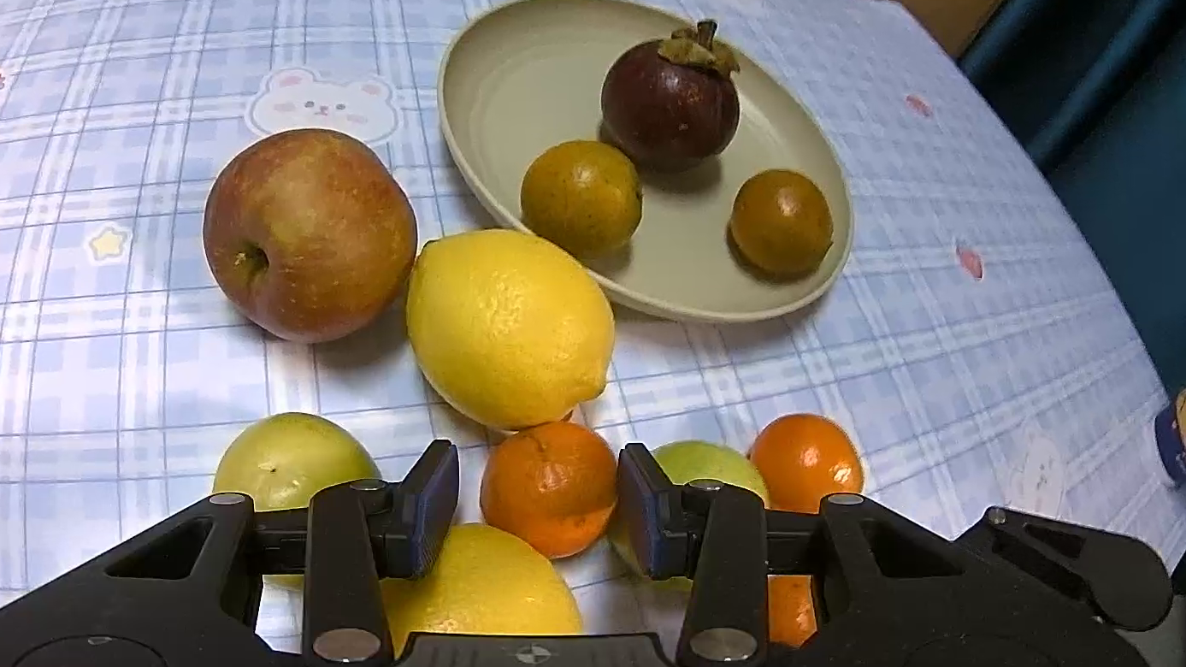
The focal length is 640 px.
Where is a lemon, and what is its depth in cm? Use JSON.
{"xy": [509, 327], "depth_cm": 16.5}
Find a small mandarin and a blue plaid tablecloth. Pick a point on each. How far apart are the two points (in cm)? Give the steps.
Small mandarin: at (547, 486), depth ~ 15.7 cm
Blue plaid tablecloth: at (77, 258), depth ~ 18.8 cm
Difference across the image ~ 17.9 cm
Depth difference = 18.8 - 15.7 = 3.1 cm
Straight-line distance = sqrt(difference across the image**2 + depth difference**2) = sqrt(17.9**2 + 3.1**2) = 18.2 cm
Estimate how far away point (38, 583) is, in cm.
13.3
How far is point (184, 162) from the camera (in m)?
0.222
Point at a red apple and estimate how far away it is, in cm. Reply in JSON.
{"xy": [309, 234], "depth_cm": 16.0}
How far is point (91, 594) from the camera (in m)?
0.060
